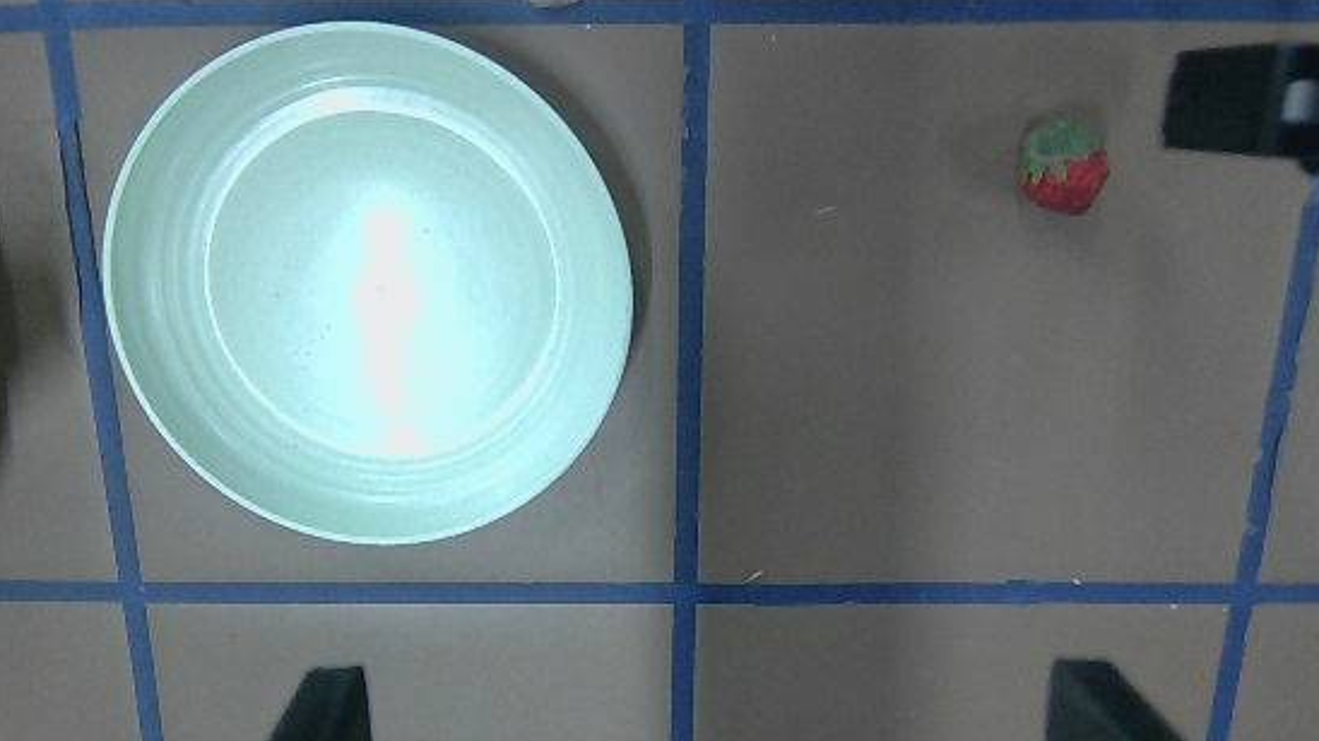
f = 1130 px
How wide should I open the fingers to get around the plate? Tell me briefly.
Around 19.5 cm, I'd say.
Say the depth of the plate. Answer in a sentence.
I'd say 43.9 cm.
